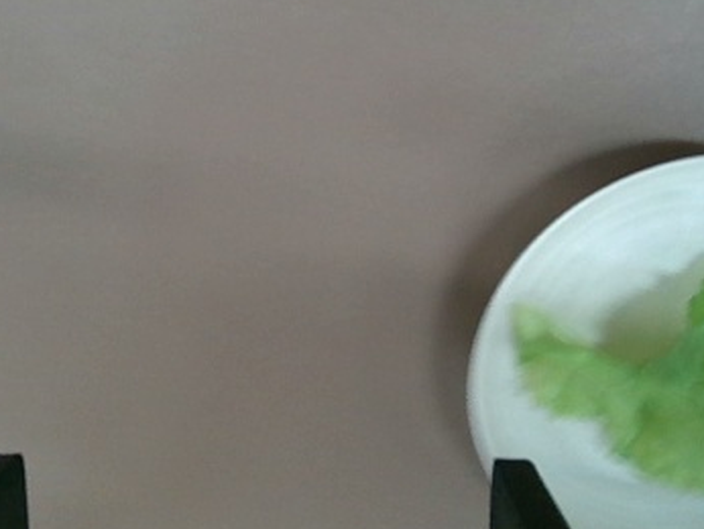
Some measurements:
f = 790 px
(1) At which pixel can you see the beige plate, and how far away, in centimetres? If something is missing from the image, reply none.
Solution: x=546, y=298, 40.4 centimeters
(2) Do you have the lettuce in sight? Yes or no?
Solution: Yes.
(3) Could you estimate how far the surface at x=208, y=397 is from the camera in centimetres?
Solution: Approximately 43.3 centimeters.
